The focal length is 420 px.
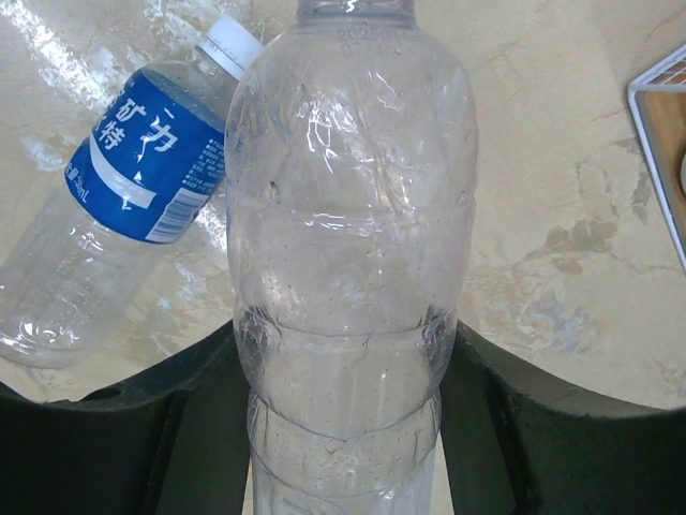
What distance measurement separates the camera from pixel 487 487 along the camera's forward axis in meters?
0.081

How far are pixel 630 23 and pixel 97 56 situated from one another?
0.324m

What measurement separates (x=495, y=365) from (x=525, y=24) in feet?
0.822

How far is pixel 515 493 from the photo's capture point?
70mm

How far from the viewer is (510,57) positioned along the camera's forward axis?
10.38 inches

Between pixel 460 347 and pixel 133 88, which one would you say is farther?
pixel 133 88

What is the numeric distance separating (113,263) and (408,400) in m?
0.235

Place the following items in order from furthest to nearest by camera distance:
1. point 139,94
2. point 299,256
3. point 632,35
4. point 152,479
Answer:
point 632,35
point 139,94
point 299,256
point 152,479

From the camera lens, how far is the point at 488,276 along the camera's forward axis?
12.54 inches

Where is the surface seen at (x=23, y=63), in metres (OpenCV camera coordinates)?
(-0.177, -0.108, 0.225)

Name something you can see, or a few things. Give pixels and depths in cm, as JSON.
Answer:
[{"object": "blue label", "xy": [145, 161], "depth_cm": 19.4}, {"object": "counter", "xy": [557, 129], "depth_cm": 28.5}]

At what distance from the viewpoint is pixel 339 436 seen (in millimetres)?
105

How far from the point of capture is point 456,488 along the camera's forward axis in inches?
4.26

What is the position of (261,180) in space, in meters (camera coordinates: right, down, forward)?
(-0.021, -0.019, 0.096)

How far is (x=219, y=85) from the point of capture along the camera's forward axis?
0.720 ft

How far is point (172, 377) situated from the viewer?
8.5cm

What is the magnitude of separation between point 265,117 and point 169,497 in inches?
3.04

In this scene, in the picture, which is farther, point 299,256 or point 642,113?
point 642,113
